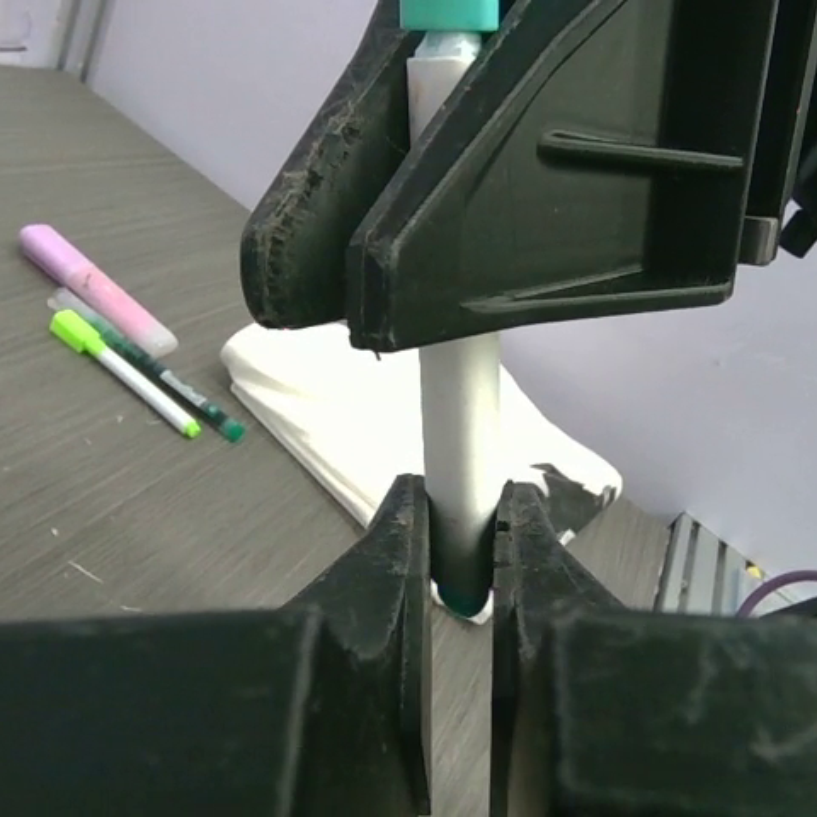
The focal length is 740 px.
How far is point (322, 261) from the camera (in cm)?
9.3
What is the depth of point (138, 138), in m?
0.65
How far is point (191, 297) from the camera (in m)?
0.52
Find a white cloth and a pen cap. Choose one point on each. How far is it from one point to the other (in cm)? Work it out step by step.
White cloth: pixel (331, 395), depth ≈ 46.1 cm
Pen cap: pixel (60, 259), depth ≈ 44.7 cm
Difference across the image ≈ 18.4 cm
Depth difference = 46.1 − 44.7 = 1.4 cm
Distance = √(difference across the image² + depth difference²) = √(18.4² + 1.4²) = 18.5 cm
